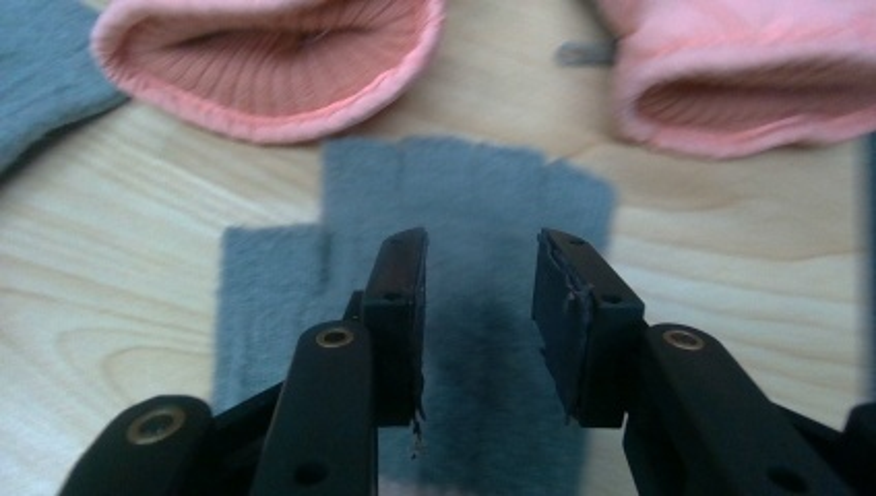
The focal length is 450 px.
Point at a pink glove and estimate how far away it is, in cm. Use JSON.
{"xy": [275, 71], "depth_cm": 13.6}
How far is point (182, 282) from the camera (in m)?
0.132
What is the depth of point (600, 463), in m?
0.117
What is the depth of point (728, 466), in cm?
4.6
